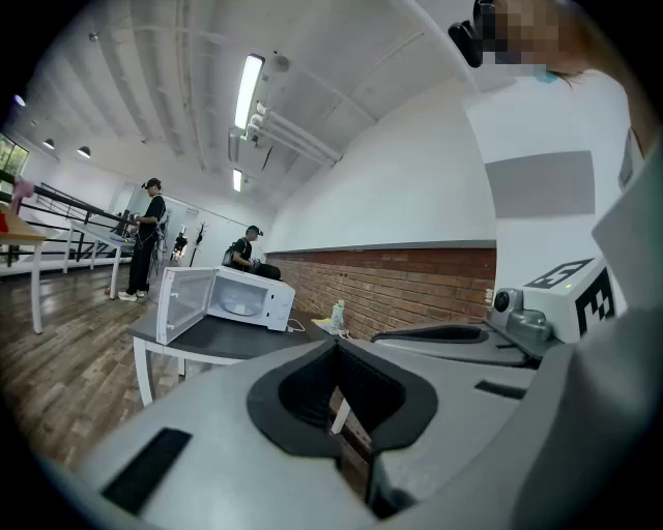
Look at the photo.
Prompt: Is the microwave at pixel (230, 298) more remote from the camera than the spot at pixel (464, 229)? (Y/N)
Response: Y

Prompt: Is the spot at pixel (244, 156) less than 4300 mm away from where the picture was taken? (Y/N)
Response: Y

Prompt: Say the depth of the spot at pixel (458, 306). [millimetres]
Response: 627 mm

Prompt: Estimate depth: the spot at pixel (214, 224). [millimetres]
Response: 3995 mm

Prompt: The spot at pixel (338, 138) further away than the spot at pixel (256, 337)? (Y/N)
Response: Y

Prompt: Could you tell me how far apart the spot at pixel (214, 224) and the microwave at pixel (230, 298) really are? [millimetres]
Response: 4419 mm

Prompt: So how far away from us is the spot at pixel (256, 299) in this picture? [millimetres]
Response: 1012 mm

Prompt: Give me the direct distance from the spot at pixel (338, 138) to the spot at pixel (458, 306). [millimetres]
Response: 2527 mm

